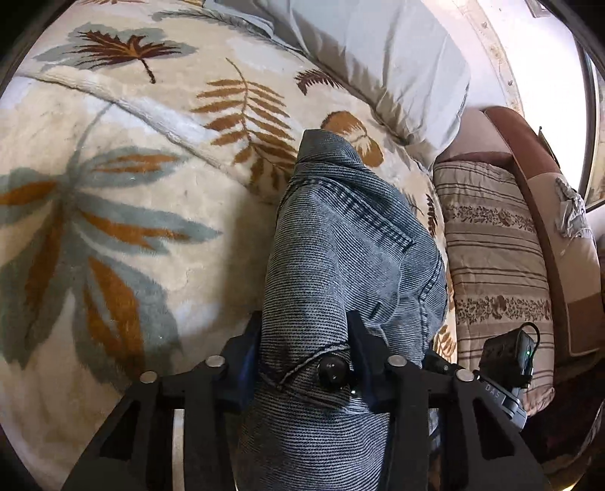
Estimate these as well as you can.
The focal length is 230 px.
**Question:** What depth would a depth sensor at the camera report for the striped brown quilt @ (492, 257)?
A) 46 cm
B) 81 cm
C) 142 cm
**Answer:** A) 46 cm

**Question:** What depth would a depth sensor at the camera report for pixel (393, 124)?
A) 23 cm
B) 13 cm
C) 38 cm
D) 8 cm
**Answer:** C) 38 cm

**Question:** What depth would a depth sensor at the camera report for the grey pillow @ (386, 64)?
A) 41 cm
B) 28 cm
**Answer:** B) 28 cm

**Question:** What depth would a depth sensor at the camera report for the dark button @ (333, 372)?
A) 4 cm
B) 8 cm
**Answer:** B) 8 cm

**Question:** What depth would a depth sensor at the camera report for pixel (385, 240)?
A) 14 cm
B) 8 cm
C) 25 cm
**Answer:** A) 14 cm

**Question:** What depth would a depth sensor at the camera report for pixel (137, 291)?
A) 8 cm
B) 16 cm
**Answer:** A) 8 cm

